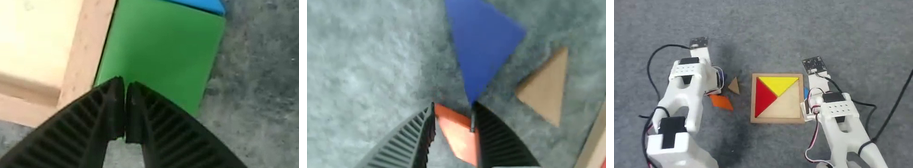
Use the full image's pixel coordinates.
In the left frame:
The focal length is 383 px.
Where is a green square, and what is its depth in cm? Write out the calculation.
Position in the image: (158, 47)
Opposite edges: (108, 34), (211, 66)
Apparent size = sqrt((211 - 108)^2 + (66 - 34)^2) = 108 px
Physical size: about 3.6 cm
Depth = focal length * physical size / apparent size = 383 * 3.6 / 108 = 12.8 cm
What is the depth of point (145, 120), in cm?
10.5
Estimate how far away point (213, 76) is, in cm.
13.7
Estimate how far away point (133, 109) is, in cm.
11.2
